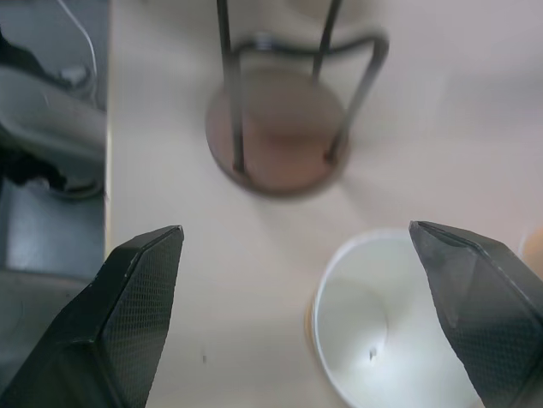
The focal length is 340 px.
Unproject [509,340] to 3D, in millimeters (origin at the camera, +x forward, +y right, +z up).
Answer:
(64, 45, -26)

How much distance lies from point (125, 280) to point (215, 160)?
0.182m

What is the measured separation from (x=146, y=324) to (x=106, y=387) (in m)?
0.015

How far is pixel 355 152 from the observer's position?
0.253m

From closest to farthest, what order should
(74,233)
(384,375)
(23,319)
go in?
1. (384,375)
2. (23,319)
3. (74,233)

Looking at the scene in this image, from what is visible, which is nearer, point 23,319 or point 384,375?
point 384,375

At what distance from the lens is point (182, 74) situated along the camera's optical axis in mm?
262

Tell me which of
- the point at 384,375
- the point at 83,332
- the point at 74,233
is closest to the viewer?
the point at 83,332

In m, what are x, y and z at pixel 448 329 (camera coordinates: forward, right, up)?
(0.082, 0.043, -0.030)

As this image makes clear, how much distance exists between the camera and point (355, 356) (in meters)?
0.207

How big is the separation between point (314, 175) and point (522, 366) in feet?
0.626

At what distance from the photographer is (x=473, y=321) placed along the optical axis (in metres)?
0.073

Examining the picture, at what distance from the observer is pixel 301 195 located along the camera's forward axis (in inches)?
9.40

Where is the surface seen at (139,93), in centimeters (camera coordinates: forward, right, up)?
(25.5, -10.1, 8.4)

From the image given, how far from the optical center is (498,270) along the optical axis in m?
0.067

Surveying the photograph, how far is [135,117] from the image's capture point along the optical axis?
248mm

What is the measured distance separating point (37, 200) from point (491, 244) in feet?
3.428

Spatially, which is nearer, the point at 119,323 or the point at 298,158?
the point at 119,323

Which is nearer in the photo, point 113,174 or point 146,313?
point 146,313

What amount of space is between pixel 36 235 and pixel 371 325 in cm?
92.3

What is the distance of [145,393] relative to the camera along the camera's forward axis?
0.070 metres

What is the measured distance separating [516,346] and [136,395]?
7.3 cm

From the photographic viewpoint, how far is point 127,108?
0.250 metres
